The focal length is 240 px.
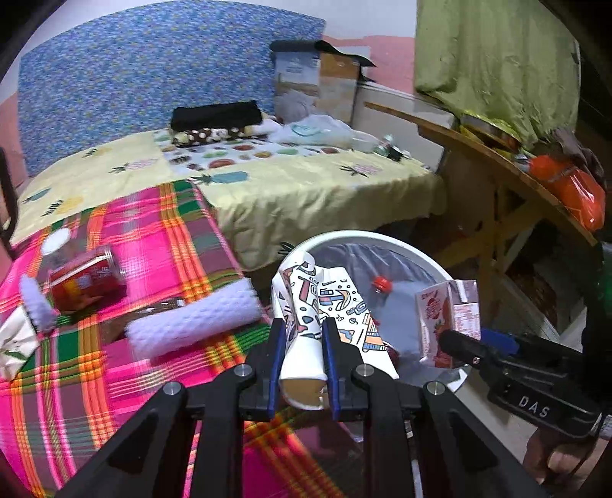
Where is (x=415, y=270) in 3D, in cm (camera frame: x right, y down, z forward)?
(16.3, 1.0, 31.4)

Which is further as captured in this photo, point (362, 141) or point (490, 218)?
point (362, 141)

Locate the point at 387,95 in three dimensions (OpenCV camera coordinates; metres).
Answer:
(0.455, -0.902, 0.970)

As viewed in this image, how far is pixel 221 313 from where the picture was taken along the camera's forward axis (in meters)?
0.170

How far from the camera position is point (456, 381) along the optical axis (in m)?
0.165

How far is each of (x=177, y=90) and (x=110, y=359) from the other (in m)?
1.346

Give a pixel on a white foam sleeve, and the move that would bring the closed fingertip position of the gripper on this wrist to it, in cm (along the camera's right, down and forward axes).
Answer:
(195, 320), offset (-7.9, 0.8, 2.9)

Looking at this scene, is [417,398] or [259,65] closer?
[417,398]

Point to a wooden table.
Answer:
(516, 180)

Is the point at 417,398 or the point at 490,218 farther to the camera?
the point at 490,218

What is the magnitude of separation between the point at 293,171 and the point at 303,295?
64.0 centimetres

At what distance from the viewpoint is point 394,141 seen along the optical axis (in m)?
1.046

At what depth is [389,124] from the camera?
1.047 m

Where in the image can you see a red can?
(86,282)

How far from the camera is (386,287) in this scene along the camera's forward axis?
330mm

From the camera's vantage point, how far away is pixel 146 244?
0.818ft

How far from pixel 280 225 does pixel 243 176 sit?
0.585 ft

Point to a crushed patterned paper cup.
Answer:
[318, 307]

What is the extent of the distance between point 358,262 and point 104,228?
1.275 ft

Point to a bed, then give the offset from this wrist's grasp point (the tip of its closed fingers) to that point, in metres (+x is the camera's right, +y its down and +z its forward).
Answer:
(306, 180), offset (0.011, -0.269, 0.508)

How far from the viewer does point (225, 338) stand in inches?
7.25

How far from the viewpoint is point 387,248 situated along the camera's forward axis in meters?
0.323

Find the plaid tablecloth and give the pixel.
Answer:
(96,375)
